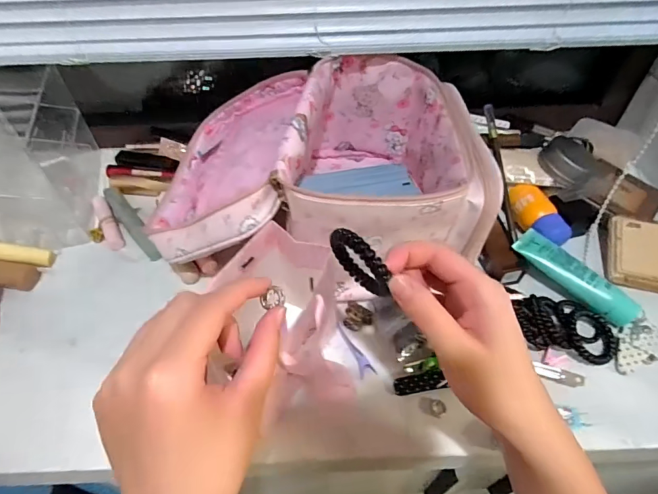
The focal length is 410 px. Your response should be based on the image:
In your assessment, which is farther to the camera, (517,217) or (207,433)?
(517,217)

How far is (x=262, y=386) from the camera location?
200 millimetres

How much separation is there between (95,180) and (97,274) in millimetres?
161

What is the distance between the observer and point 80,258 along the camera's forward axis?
17.64 inches

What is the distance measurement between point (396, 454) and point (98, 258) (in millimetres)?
367

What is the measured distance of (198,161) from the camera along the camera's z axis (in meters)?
0.48

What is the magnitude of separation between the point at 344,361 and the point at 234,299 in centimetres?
20.8

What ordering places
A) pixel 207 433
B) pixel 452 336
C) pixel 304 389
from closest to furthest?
pixel 207 433
pixel 452 336
pixel 304 389

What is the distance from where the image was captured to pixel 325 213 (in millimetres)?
323

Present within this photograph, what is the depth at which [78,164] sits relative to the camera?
55.2cm

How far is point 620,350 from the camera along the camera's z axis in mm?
368

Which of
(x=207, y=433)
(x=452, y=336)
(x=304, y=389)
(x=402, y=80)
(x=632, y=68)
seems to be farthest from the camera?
(x=632, y=68)

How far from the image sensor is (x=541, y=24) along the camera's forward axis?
0.44m

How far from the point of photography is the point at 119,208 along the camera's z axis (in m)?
0.49

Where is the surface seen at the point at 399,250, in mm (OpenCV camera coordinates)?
(40, 2, 232)

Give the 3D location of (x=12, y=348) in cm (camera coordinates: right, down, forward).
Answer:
(-30.2, 9.7, 38.1)

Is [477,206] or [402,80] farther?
[402,80]

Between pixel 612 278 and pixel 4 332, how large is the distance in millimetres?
602

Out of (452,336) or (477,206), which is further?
(477,206)

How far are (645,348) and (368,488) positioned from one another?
1.02 m

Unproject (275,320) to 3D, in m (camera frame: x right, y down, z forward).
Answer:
(-0.028, 0.039, 0.211)

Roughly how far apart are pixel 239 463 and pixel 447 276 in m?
0.14

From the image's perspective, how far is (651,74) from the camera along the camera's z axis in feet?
1.68
